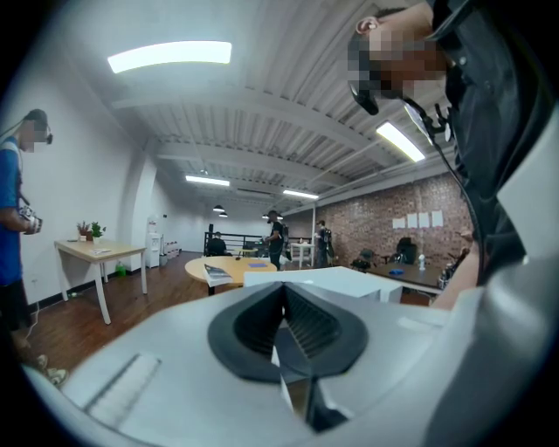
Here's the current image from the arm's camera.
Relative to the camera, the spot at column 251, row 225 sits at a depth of 487 centimetres.
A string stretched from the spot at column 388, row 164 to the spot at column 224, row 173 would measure 418 centimetres.
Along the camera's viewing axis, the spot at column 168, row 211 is 318 centimetres out.
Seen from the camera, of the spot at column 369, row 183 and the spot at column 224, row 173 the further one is the spot at column 224, row 173.
